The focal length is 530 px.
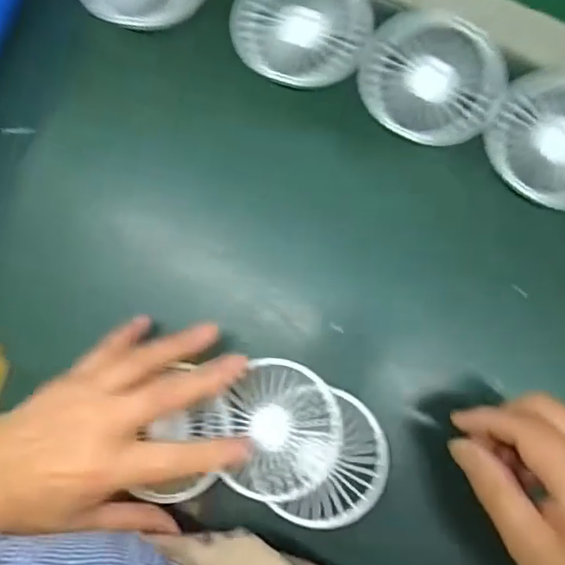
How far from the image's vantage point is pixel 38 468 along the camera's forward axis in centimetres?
29.5

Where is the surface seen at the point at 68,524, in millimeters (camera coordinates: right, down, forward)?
(-119, 135, 296)

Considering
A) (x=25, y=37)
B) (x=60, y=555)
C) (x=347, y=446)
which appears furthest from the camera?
(x=25, y=37)

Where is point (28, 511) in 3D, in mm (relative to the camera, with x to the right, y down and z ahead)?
(-139, 125, 290)

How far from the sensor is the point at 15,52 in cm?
43.0

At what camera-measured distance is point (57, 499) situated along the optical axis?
0.295 m

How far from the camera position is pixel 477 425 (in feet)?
0.941

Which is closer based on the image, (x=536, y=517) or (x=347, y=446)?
(x=536, y=517)

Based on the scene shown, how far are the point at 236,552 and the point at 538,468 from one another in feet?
0.508

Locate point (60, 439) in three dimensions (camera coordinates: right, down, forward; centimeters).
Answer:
(-12.6, 8.9, 30.1)

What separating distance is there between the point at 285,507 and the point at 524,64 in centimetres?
33.2

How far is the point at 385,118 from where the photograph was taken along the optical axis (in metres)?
0.371

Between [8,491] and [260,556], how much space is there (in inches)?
5.56

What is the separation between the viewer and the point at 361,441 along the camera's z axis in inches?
13.64

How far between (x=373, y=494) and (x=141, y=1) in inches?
15.16

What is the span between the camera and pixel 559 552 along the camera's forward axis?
254 millimetres

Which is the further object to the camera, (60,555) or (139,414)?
(139,414)

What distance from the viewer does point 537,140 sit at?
36.1 centimetres

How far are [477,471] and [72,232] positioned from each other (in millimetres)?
439

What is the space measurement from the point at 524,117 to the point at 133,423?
321mm

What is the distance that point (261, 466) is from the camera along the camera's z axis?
340 millimetres

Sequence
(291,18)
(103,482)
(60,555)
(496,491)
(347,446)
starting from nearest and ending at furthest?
(60,555), (496,491), (103,482), (347,446), (291,18)
